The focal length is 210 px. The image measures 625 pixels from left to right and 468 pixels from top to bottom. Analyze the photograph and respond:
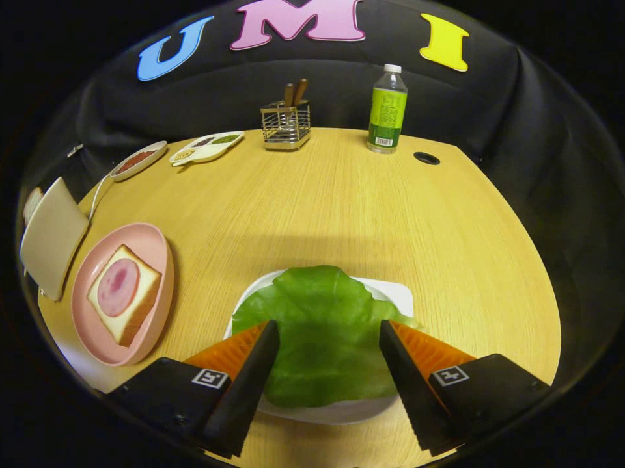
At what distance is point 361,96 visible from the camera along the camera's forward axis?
45.4cm

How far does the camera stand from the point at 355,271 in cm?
18.7

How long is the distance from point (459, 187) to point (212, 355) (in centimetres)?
38.9

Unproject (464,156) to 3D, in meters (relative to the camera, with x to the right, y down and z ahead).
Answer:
(0.351, -0.219, 0.378)

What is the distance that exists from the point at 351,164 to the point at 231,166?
0.708 ft

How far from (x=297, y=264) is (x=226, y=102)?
24.21 inches

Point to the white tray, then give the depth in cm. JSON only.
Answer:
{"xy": [394, 294], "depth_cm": 15.7}

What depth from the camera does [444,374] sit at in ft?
0.183

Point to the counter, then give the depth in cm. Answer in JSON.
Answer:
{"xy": [339, 201], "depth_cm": 26.1}

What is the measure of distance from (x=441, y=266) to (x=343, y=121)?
53.3 centimetres

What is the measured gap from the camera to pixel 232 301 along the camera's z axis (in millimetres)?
171

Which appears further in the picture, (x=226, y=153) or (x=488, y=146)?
(x=488, y=146)

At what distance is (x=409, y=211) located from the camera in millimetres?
242

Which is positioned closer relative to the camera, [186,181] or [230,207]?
[230,207]

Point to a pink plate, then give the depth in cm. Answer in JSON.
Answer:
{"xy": [153, 250], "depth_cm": 19.7}

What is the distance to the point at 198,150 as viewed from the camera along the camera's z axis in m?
0.403

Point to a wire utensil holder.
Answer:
(286,125)

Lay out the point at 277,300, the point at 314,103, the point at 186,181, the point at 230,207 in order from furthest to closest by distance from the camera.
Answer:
the point at 314,103 → the point at 186,181 → the point at 230,207 → the point at 277,300

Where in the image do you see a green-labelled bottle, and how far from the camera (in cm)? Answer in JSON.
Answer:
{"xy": [387, 109], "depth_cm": 29.1}

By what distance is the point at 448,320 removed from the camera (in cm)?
14.2

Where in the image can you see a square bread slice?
[126, 304]

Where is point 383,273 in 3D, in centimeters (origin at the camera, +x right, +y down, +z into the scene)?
(6.4, 4.2, 18.3)

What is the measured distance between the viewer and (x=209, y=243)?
0.726ft
